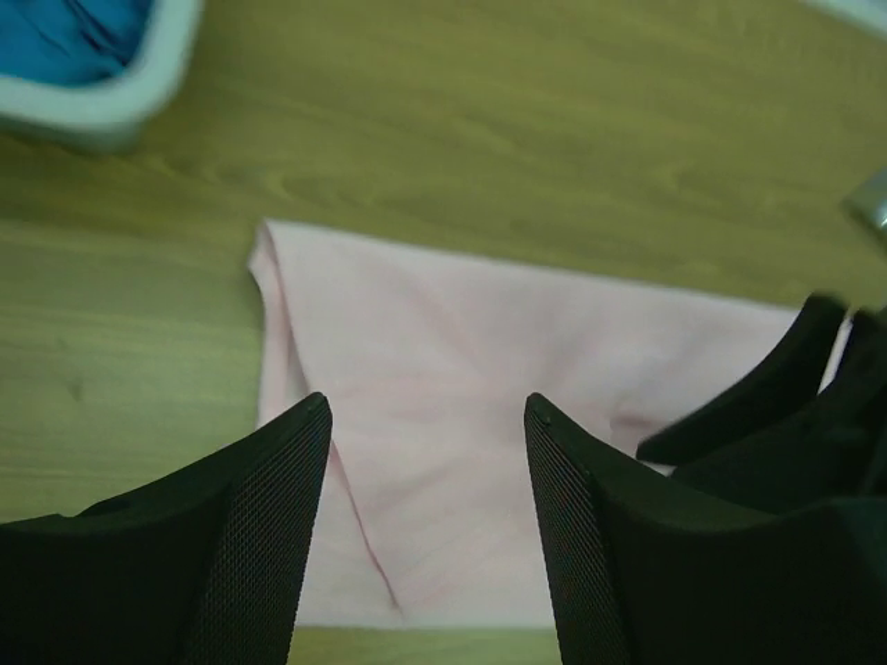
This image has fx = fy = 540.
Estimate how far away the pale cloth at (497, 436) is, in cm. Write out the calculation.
Physical size ≈ 22.8 cm
Edge pixels: (464, 626), (527, 267)
Size in pixels = √((527 − 464)² + (626 − 267)²) = 364 px
Depth = focal length × physical size / size in pixels = 540 × 22.8 / 364 = 33.8 cm
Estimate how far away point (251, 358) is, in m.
0.30
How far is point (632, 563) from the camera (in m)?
0.06
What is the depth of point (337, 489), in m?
0.30
